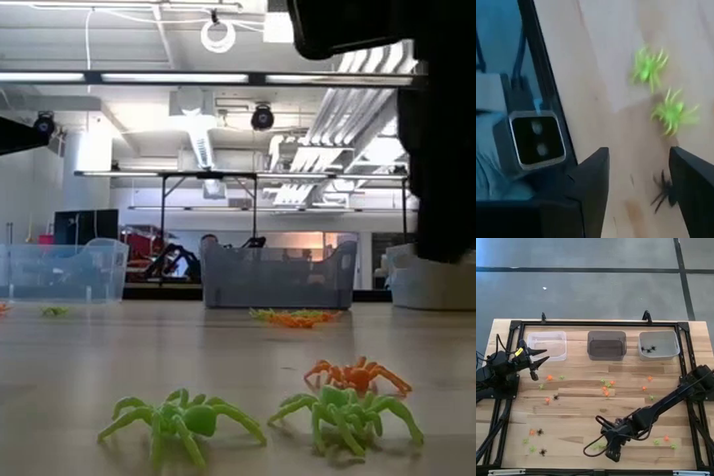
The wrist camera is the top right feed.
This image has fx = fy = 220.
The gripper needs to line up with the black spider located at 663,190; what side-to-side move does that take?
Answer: Right by 0.019 meters
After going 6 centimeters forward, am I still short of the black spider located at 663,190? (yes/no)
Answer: No
